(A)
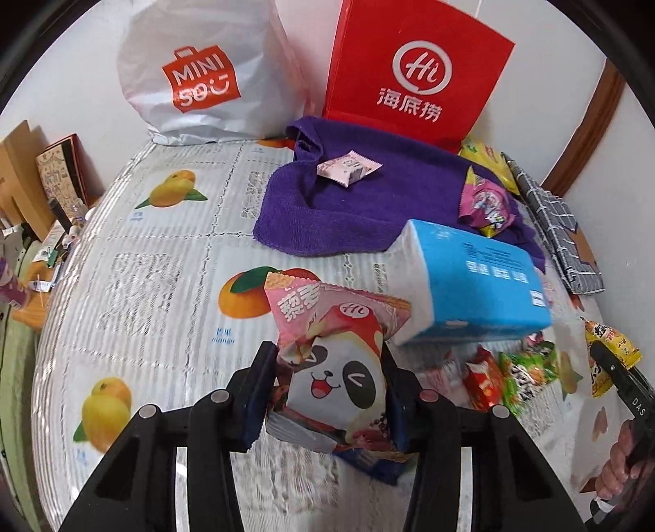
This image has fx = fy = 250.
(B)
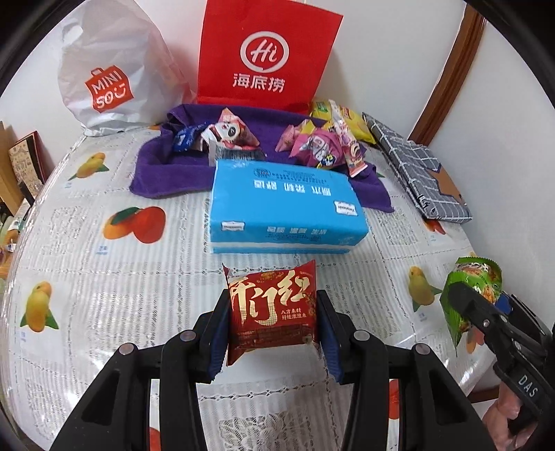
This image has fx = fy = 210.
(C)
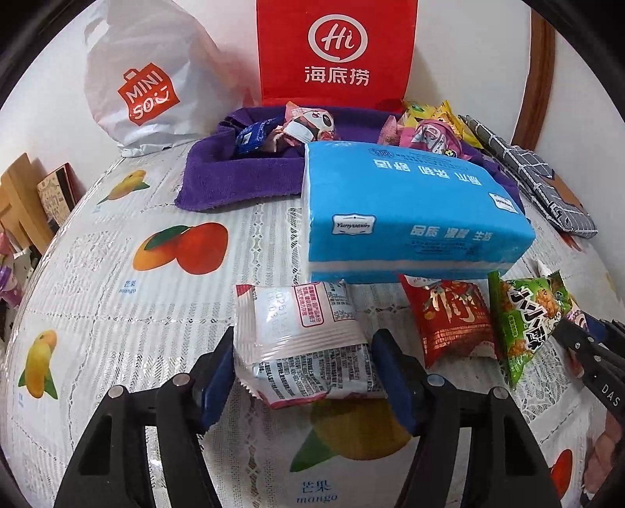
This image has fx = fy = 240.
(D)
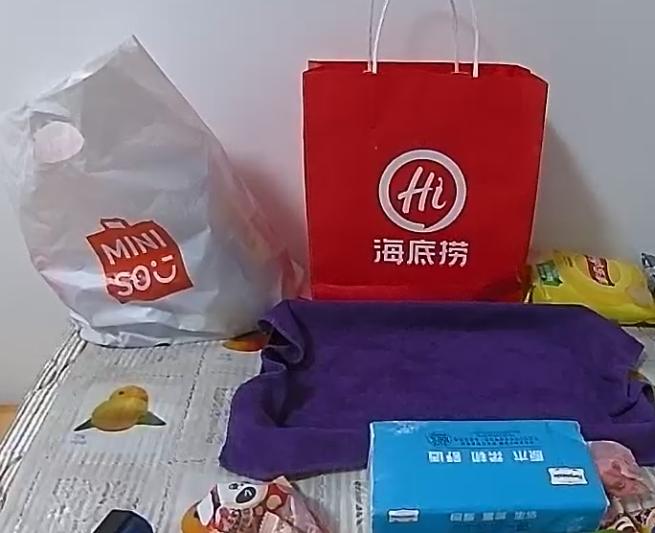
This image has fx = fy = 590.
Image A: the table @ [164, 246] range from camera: 195 mm
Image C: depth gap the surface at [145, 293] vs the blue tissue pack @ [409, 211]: 34 mm
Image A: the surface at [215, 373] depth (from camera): 153 mm
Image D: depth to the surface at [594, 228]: 705 mm
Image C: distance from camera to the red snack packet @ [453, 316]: 104 mm
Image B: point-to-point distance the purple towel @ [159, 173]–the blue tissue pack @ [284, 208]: 153 mm
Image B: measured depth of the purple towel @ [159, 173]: 214 mm
